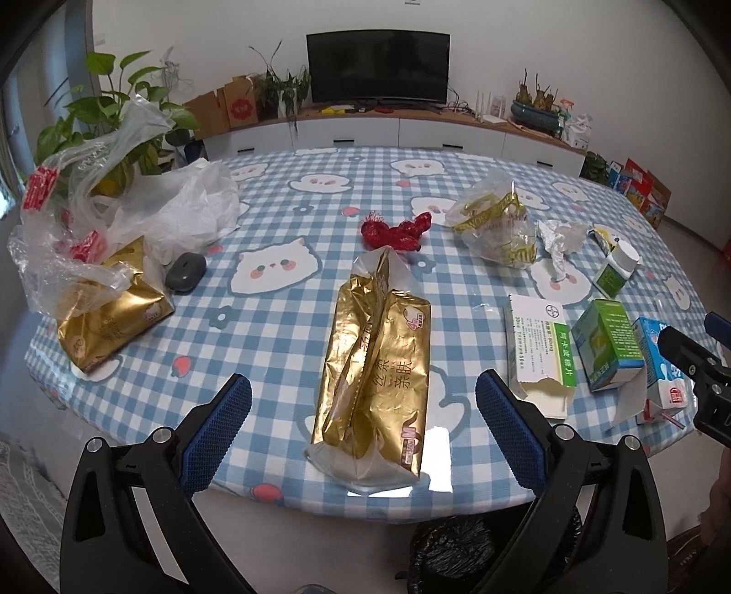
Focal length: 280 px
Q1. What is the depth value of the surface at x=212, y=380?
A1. 21.3 centimetres from the camera.

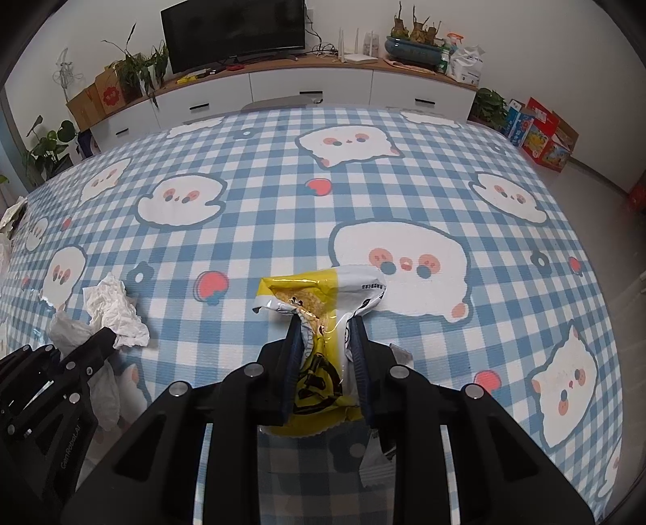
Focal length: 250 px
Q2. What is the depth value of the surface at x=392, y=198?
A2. 19.7 centimetres from the camera.

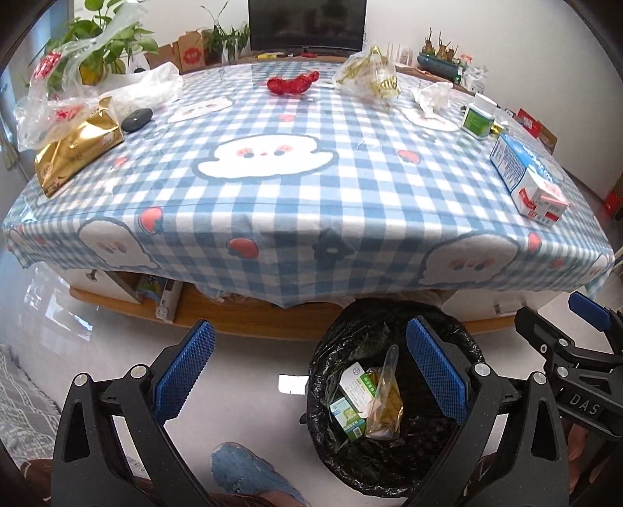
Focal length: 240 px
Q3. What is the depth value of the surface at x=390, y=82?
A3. 23.2 centimetres from the camera.

